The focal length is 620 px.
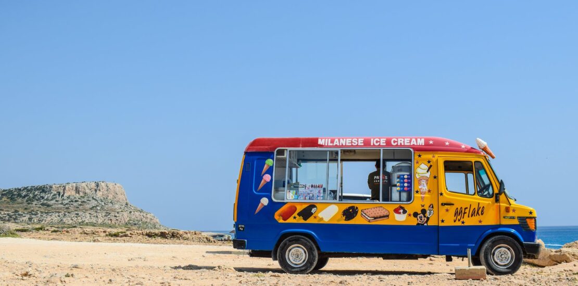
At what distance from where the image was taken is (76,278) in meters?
12.1

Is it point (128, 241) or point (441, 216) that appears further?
point (128, 241)

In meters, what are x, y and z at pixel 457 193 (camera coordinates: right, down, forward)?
(3.71, 1.12, 13.65)

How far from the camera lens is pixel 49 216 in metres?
56.2

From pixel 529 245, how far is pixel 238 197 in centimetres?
645

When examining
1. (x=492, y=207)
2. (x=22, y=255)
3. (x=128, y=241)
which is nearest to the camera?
(x=492, y=207)

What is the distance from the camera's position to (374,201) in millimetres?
13812

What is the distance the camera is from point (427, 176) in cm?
1365

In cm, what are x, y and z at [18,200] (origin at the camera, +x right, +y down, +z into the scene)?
(-2832, 602, 6506)

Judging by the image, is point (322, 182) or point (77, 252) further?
point (77, 252)

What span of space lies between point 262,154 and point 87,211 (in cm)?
5098

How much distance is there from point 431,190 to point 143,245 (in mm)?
15795

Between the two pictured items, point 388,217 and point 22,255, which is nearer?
point 388,217

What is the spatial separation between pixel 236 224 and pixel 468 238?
5.21m

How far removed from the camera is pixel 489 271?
13.4 metres

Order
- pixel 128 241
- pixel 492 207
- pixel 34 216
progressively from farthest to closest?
pixel 34 216 > pixel 128 241 > pixel 492 207

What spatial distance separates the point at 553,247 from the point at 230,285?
5187cm

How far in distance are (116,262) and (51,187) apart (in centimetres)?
5509

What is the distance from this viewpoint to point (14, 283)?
1131cm

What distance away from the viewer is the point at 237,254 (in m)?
23.0

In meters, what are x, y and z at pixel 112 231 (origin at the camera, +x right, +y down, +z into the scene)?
(-11.68, 5.83, 41.06)

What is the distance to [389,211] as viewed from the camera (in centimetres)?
1367

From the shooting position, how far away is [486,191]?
13.6m
